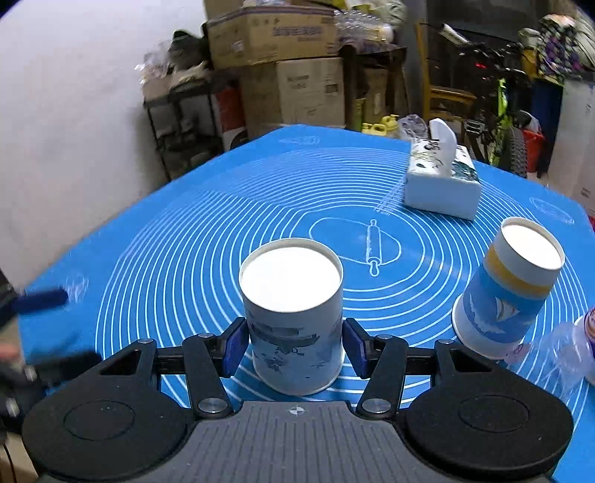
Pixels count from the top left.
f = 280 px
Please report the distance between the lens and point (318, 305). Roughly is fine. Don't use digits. Twelve centimetres.
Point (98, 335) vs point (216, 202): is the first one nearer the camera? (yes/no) Yes.
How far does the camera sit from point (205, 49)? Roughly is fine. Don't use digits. Eighty-three centimetres.
